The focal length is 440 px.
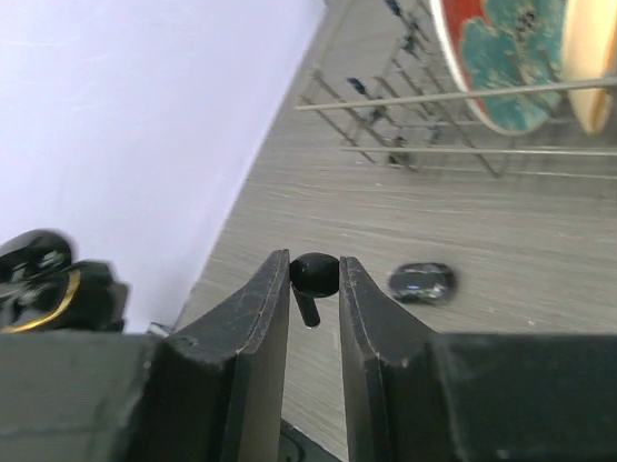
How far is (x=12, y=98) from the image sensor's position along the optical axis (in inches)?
22.58

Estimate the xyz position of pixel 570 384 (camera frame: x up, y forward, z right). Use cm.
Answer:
(-1.1, 3.1, 1.9)

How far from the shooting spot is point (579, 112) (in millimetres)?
260

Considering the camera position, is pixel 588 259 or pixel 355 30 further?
pixel 355 30

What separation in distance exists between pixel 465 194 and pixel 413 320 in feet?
1.21

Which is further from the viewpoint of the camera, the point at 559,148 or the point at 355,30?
the point at 355,30

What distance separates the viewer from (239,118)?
2.592 feet

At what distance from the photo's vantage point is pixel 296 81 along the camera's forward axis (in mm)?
757

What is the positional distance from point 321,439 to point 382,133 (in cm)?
35.9

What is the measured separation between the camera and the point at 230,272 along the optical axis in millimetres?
651

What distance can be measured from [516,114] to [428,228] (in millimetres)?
153

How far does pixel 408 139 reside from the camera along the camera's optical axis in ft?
1.69

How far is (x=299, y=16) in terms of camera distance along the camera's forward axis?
0.84 metres

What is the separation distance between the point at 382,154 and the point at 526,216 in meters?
0.20

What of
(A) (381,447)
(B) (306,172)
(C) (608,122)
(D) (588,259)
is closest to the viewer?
(A) (381,447)

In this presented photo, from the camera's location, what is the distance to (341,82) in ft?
2.16

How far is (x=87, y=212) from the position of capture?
0.65 metres

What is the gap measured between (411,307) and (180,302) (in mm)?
477

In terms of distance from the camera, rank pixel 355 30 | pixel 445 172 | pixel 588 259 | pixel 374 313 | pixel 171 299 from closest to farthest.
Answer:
1. pixel 374 313
2. pixel 588 259
3. pixel 445 172
4. pixel 355 30
5. pixel 171 299

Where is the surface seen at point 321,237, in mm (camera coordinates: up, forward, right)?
(-7, 549, 17)

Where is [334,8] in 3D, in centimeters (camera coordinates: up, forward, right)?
(40.7, 77.7, 4.7)

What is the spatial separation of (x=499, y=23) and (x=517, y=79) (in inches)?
1.73

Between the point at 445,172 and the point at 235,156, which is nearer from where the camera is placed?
the point at 445,172
